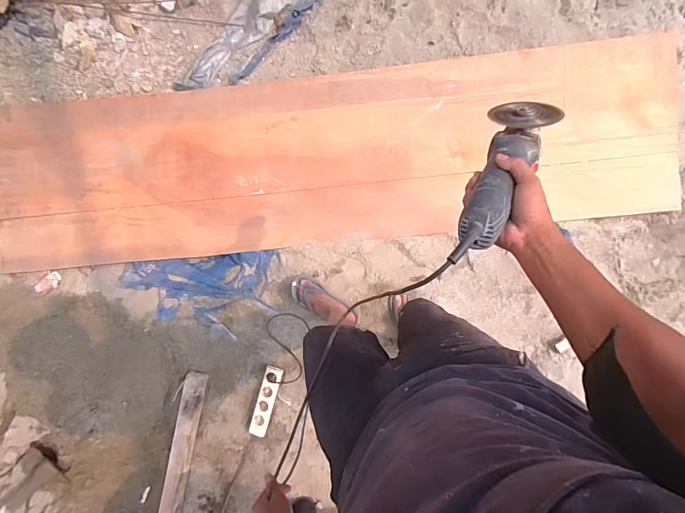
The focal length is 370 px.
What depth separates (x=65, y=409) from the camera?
1.115m

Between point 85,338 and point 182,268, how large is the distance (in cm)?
39.8

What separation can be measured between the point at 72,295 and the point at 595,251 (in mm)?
1852

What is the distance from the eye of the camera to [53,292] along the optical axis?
4.285ft

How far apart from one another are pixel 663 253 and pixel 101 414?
198.8cm

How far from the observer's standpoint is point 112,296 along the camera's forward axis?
133.1 cm

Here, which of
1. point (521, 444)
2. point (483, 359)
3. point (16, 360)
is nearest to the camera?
point (521, 444)

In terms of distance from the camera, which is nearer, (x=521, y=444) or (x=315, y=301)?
(x=521, y=444)

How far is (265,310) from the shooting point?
4.420ft

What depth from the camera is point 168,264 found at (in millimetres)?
1335

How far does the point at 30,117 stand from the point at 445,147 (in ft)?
4.944

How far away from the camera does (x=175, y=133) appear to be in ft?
4.292

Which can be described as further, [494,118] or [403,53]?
[403,53]

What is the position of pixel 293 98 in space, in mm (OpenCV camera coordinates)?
(-177, -571, 1304)

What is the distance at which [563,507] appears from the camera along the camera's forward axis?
0.189 metres

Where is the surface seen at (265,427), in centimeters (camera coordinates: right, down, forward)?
(-27.0, 59.3, 131.5)

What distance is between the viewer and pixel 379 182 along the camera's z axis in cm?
130.8

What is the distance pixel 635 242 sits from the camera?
1.360 metres

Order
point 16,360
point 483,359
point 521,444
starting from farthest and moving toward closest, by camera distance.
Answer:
1. point 16,360
2. point 483,359
3. point 521,444

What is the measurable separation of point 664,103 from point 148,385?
1.990m

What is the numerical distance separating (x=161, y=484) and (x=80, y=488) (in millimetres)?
258

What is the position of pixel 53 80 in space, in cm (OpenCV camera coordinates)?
(-107.6, -65.7, 131.5)
